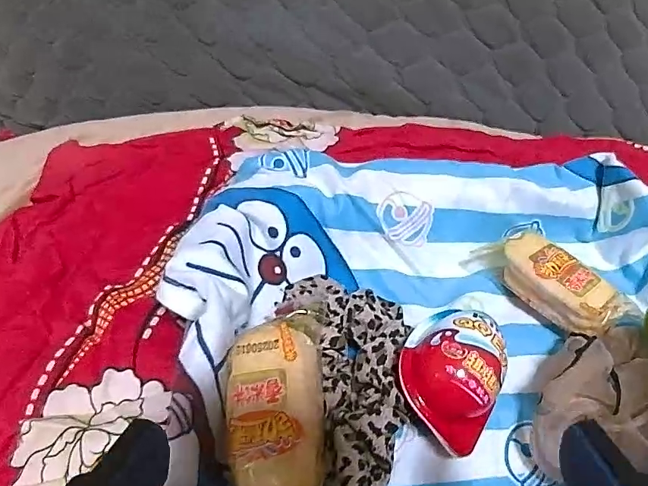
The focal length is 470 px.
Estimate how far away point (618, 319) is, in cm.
23.1
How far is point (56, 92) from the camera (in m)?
0.429
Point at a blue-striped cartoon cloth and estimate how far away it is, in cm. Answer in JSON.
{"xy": [451, 239], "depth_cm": 29.4}
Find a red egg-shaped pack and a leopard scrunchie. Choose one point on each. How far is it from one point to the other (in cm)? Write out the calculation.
Red egg-shaped pack: at (455, 379), depth ~ 19.3 cm
Leopard scrunchie: at (361, 375), depth ~ 21.2 cm
Difference in the image plane ~ 4.0 cm
Depth difference = 21.2 - 19.3 = 1.9 cm
Total distance = sqrt(difference in the image plane**2 + depth difference**2) = sqrt(4.0**2 + 1.9**2) = 4.4 cm
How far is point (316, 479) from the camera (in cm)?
17.2
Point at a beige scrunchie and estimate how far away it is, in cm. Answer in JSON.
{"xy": [611, 405], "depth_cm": 18.8}
